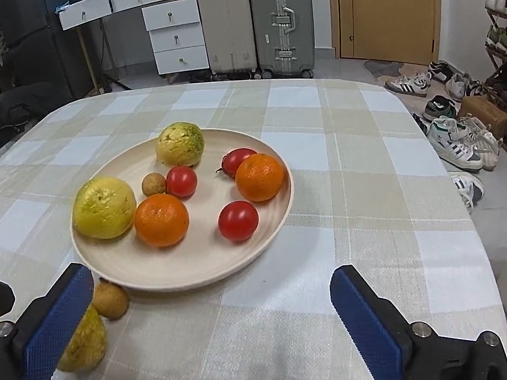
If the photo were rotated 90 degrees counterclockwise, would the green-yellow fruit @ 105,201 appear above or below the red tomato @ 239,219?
Below
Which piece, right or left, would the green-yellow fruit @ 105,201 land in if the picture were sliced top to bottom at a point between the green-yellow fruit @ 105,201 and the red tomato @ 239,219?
Left
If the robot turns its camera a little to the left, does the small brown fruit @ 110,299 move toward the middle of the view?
Yes
